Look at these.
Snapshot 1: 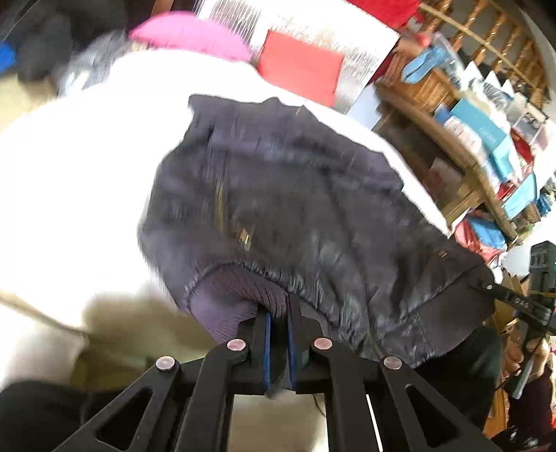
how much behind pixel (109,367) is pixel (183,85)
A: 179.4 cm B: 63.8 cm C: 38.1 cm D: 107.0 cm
C
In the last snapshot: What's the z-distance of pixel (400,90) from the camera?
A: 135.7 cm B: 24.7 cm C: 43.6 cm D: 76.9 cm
D
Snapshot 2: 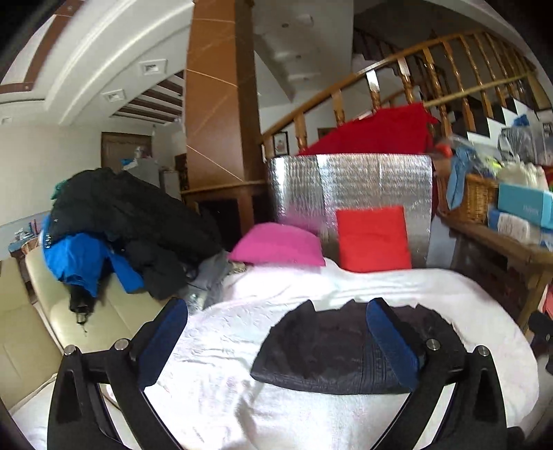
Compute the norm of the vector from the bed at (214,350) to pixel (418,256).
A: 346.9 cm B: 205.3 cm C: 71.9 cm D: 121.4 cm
D
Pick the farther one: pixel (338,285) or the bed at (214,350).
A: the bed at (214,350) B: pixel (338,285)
B
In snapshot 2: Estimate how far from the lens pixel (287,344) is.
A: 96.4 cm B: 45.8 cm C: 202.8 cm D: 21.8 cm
B
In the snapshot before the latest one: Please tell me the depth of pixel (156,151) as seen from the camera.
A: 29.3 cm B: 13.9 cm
A
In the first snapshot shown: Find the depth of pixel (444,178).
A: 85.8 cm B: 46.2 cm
A
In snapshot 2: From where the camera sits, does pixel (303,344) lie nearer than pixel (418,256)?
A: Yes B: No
A
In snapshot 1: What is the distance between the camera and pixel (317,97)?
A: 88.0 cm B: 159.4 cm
A
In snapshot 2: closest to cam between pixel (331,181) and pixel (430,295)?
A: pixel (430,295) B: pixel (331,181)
A
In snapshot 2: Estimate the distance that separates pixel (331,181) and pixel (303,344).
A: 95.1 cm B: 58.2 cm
A
